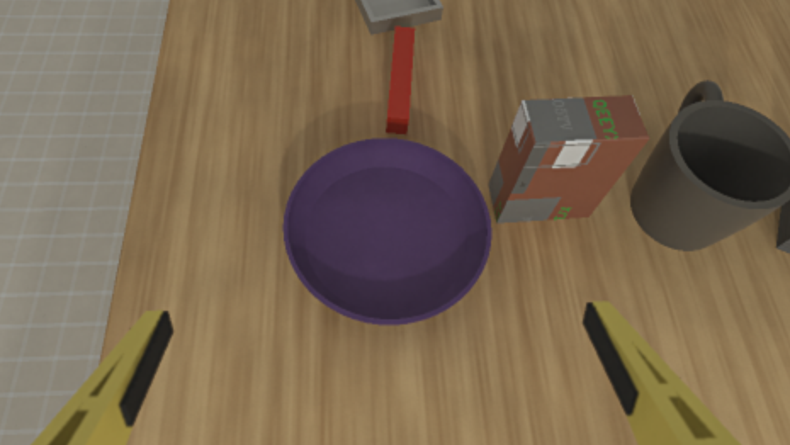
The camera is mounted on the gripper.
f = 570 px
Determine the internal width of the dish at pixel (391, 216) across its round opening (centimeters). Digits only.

11.3

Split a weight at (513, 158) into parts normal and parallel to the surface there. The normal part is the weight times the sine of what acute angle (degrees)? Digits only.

0

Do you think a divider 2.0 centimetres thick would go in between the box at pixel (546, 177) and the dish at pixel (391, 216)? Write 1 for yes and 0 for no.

0

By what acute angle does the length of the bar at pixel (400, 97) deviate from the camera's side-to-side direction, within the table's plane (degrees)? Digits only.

86

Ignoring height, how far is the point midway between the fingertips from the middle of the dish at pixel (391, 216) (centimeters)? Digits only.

10.8

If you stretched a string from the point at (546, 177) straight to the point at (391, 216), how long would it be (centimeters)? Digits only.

9.3

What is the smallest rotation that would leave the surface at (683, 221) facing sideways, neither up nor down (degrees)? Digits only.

6

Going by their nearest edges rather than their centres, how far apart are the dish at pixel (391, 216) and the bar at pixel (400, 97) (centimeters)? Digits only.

1.9

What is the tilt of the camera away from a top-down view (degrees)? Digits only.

28

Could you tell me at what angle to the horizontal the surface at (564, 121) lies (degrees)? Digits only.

0

